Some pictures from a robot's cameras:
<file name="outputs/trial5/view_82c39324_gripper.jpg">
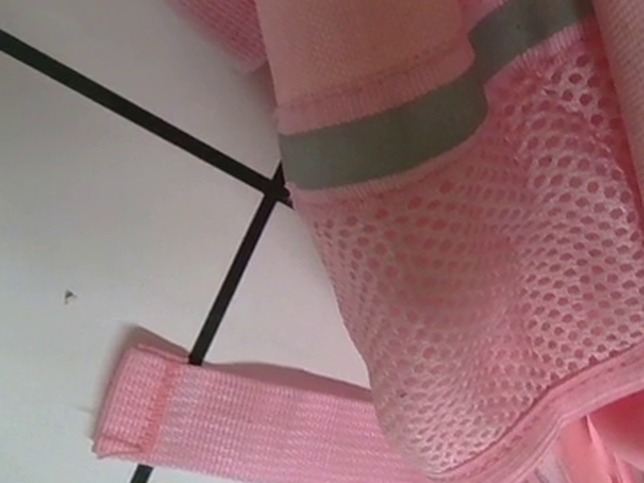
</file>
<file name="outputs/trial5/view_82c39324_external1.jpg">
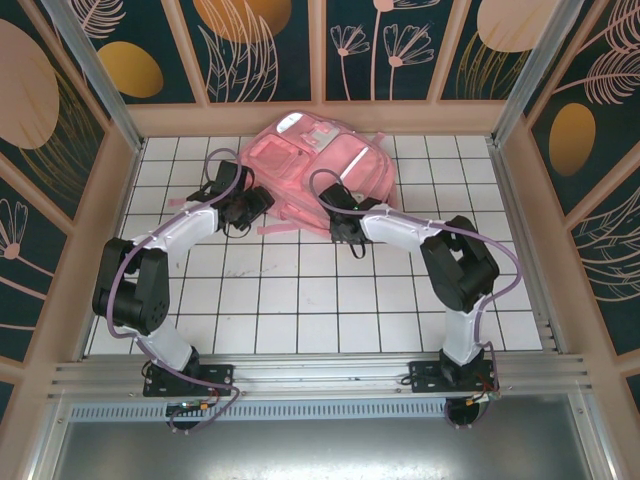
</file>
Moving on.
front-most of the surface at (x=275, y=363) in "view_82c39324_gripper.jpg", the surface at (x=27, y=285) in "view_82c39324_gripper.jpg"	the surface at (x=27, y=285) in "view_82c39324_gripper.jpg"
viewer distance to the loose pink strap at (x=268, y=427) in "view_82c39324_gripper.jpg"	18 cm
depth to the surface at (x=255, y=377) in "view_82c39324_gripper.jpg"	18 cm
